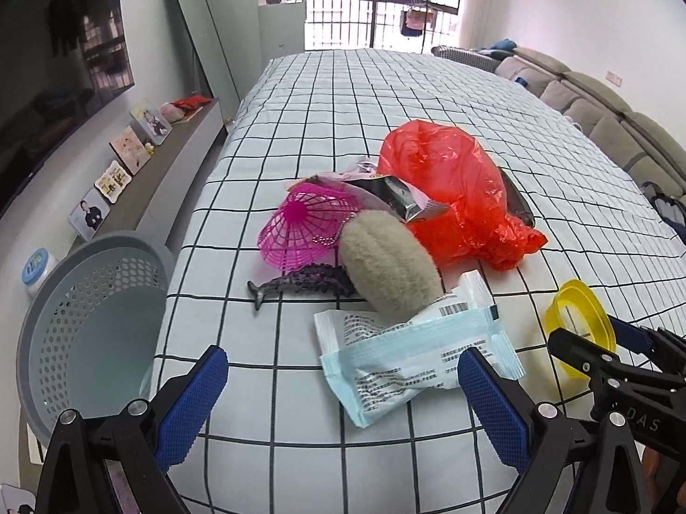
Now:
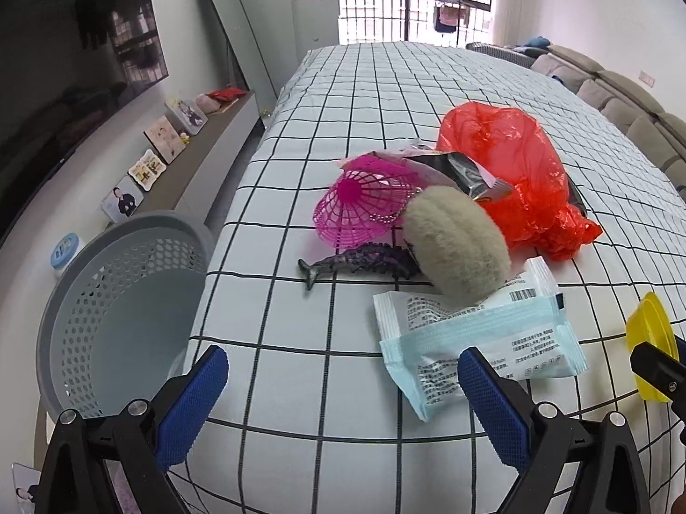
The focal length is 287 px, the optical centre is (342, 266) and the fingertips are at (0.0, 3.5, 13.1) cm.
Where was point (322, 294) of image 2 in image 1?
[269, 313]
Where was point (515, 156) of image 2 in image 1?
[451, 176]
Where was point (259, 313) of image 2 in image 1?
[214, 332]
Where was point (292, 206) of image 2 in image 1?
[243, 228]
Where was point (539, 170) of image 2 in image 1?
[476, 189]
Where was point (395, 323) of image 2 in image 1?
[334, 339]
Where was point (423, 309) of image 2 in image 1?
[357, 326]
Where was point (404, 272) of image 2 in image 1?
[344, 290]
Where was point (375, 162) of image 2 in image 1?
[316, 187]
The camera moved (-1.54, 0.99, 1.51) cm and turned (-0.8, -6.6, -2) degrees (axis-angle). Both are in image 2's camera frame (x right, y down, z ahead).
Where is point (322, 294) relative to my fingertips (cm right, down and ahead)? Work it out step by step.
Same point in image 1: (269, 313)
Lens distortion: too large to triangulate
Estimated depth: about 17.3 cm
Right of the camera = (x - centre x) * depth / focal length = (322 - 342) * 17.3 / 287 = -1.2 cm
Down from the camera = (y - centre y) * depth / focal length = (294 - 266) * 17.3 / 287 = 1.7 cm
From the fingertips = (right, down, depth) - fingertips = (-1.2, 1.7, 17.3) - (0.0, 3.5, 13.1) = (-1.2, -1.8, 4.2) cm
Between the fingers? no
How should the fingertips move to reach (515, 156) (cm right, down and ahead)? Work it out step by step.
Same point in image 1: (451, 176)
Lens distortion: too large to triangulate
Estimated depth: about 14.3 cm
Right of the camera: about 10.6 cm
Down from the camera: about -6.8 cm
From the fingertips = (right, down, depth) - fingertips = (10.6, -6.8, 14.3) - (0.0, 3.5, 13.1) = (10.6, -10.3, 1.2) cm
Between the fingers? no
